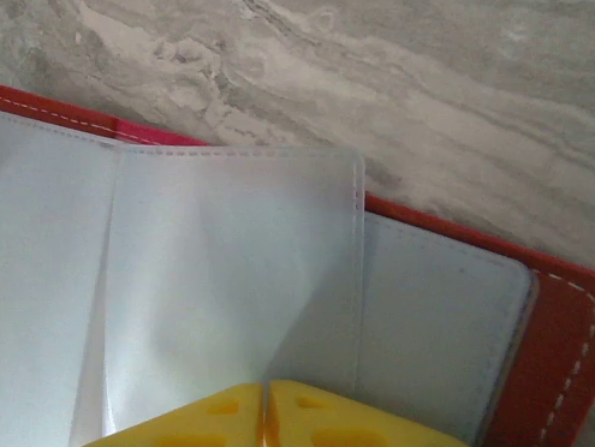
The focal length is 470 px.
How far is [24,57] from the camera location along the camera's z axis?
0.124 meters

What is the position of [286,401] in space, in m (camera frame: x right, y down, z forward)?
(-0.002, 0.030, 0.080)

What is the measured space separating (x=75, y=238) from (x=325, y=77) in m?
0.065

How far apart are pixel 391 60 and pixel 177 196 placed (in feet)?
0.155

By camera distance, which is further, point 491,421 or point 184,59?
point 184,59

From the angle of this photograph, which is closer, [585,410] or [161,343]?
[585,410]

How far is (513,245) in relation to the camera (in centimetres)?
7.6

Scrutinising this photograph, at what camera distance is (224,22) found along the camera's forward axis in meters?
0.096

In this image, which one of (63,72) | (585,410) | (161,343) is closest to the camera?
(585,410)

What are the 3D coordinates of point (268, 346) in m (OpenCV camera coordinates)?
(-0.006, 0.024, 0.089)

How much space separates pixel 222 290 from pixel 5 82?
96 millimetres

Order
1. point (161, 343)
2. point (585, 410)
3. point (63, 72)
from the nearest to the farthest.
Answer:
1. point (585, 410)
2. point (161, 343)
3. point (63, 72)

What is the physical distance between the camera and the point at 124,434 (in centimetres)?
6.9

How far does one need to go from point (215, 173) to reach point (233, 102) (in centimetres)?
1.7

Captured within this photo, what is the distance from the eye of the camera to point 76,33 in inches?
4.52

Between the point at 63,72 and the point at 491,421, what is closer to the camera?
the point at 491,421

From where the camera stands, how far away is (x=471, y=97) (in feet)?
0.254

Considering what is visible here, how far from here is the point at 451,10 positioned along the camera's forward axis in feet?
0.254

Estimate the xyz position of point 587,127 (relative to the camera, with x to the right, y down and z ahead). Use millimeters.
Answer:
(42, -14, 71)

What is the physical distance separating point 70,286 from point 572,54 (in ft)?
0.347

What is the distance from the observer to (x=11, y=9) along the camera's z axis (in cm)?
12.5

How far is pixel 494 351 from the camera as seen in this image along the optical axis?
7.6 cm
